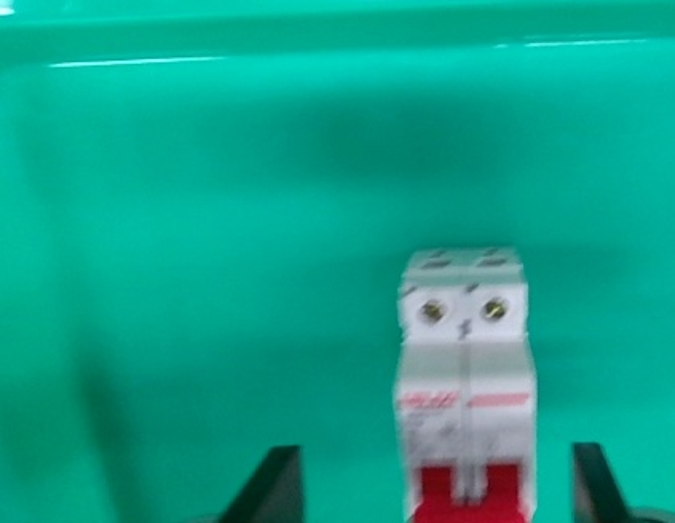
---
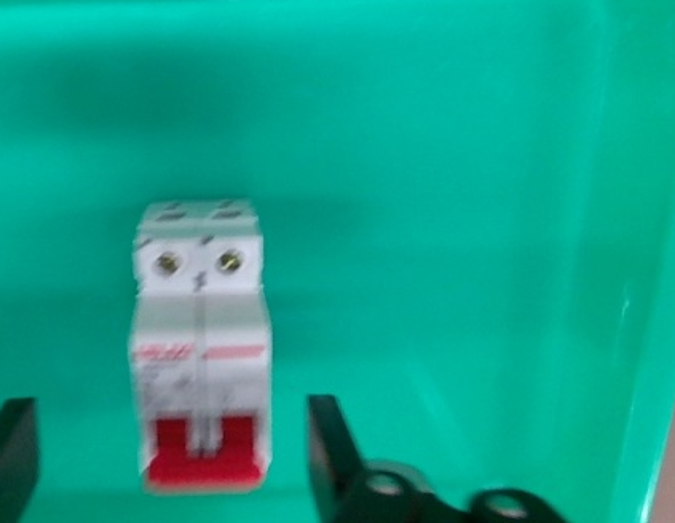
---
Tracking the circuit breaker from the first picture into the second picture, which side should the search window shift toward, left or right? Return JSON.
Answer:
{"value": "left"}
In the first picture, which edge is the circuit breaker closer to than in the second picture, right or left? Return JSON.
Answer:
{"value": "right"}
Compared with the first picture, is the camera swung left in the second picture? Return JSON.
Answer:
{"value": "no"}
